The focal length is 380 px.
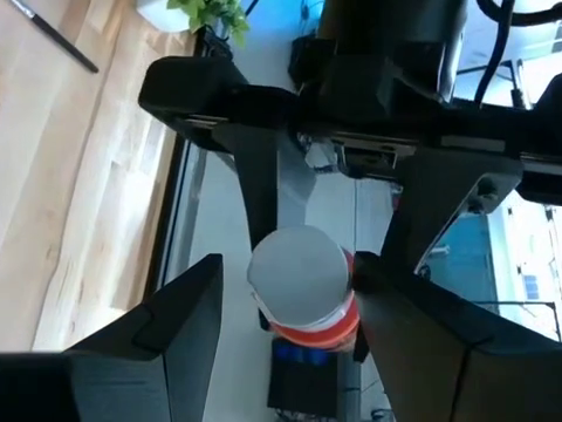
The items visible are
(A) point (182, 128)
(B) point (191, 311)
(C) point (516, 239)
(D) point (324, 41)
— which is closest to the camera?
(B) point (191, 311)

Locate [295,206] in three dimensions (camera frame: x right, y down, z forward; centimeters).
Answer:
(0.6, -0.2, 15.4)

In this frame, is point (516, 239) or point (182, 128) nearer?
point (182, 128)

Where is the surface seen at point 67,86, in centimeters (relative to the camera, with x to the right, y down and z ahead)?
(-22.7, -13.2, 38.9)

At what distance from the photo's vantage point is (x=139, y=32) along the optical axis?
1.633ft

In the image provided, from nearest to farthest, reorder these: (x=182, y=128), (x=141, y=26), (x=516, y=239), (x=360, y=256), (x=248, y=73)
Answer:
(x=360, y=256) → (x=182, y=128) → (x=141, y=26) → (x=248, y=73) → (x=516, y=239)

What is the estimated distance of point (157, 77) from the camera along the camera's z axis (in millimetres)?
155

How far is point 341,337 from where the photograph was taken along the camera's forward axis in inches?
4.63

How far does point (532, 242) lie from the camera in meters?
4.116

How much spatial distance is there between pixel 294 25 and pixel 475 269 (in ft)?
10.466

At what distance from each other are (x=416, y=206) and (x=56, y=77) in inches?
15.77

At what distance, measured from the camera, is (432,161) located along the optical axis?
0.380 feet

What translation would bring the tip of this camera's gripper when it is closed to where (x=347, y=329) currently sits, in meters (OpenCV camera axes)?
(0.015, 0.018, 0.007)

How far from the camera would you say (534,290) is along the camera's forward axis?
3.971m

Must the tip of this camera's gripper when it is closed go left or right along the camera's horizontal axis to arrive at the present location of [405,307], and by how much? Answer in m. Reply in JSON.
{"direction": "right", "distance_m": 0.022}

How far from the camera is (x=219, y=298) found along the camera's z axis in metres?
0.094

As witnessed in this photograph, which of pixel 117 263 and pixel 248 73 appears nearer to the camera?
pixel 117 263

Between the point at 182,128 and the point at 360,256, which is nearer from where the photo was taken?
the point at 360,256

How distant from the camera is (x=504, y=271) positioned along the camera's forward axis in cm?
410.2

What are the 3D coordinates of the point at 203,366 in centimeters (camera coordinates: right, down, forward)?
(-1.7, 3.3, 8.1)

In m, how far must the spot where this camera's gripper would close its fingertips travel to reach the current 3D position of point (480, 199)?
0.067

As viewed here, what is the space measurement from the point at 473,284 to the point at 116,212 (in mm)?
4384

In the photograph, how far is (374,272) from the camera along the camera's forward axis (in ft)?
0.326

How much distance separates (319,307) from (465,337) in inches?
1.62

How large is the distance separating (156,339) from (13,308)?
34.9cm

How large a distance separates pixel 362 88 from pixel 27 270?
348 mm

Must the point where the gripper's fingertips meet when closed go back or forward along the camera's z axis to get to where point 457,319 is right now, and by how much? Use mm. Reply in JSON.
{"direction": "back", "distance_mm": 39}
